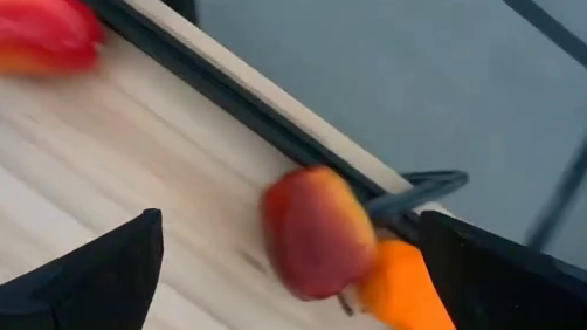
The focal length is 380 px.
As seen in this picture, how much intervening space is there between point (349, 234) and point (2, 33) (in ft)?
0.83

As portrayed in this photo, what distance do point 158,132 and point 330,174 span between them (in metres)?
0.14

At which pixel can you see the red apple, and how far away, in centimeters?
(317, 233), 23.5 centimeters

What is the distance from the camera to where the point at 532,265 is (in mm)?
76

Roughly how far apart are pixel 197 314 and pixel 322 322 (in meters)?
0.10

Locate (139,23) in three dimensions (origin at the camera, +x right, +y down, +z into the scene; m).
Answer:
(-0.116, -0.106, 0.273)

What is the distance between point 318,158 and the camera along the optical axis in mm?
300

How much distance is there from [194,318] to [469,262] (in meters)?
0.24

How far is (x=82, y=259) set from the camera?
0.07 meters

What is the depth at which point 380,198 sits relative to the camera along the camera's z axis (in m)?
0.29

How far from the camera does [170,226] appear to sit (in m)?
0.28

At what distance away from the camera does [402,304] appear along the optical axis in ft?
0.85

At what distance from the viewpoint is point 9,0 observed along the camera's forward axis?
0.22 meters

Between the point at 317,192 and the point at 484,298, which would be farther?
the point at 317,192

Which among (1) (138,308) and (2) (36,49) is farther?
(2) (36,49)

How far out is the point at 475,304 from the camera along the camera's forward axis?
3.47 inches

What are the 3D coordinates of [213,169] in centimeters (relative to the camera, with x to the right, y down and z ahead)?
(-6.3, 0.3, 29.2)
